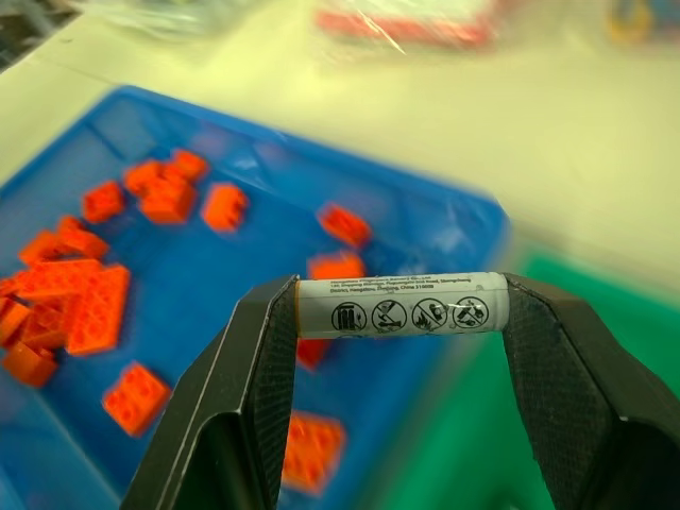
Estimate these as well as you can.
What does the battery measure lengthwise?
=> 47 millimetres
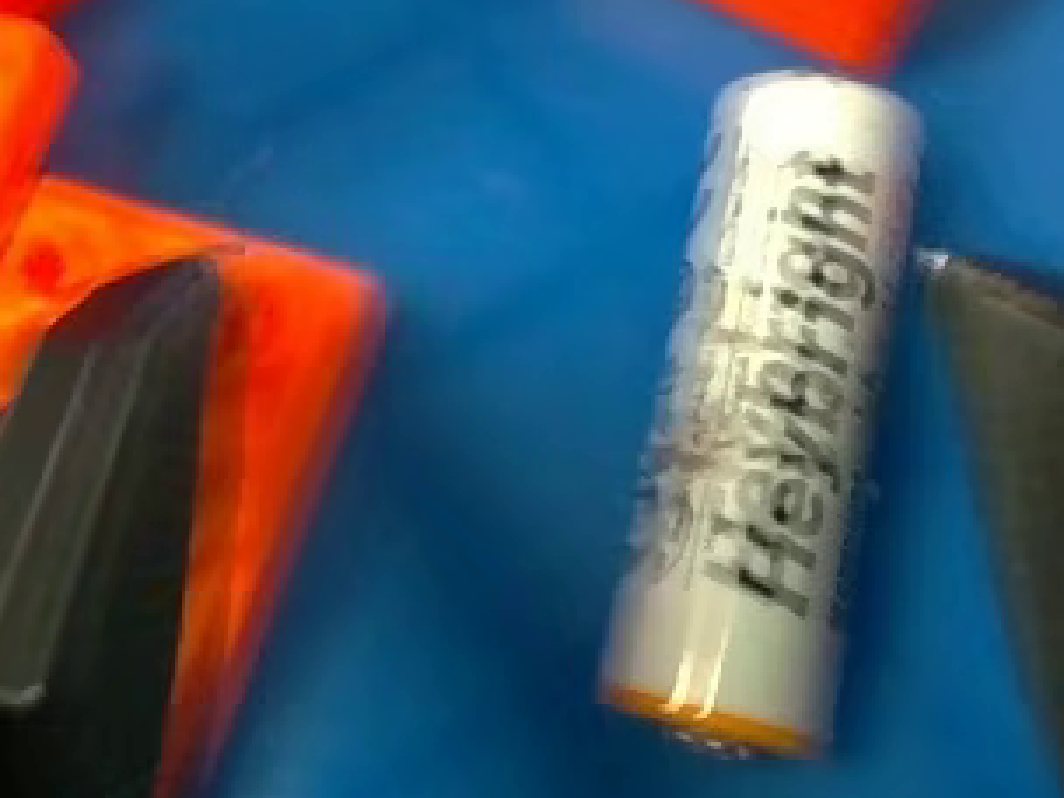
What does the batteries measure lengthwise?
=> 50 millimetres
